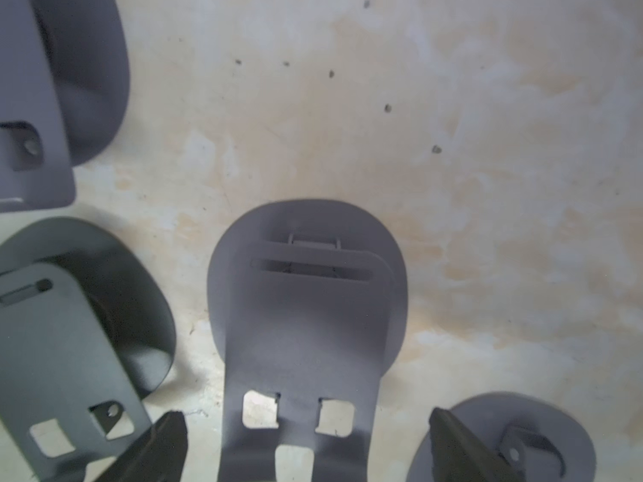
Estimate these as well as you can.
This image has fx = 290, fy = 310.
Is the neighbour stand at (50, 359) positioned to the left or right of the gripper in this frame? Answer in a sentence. To grasp the neighbour stand at (50, 359), the jaws have to slide left.
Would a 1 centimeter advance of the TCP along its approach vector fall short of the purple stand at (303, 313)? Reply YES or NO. YES
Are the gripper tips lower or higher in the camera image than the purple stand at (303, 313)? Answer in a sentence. The gripper tips are lower in the camera image.
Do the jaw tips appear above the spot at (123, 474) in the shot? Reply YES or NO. YES.
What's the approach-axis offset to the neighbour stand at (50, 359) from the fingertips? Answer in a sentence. Along the gripper's pointing direction, the neighbour stand at (50, 359) lies ahead of the fingertips by 16 millimeters.
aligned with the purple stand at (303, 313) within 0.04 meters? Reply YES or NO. YES
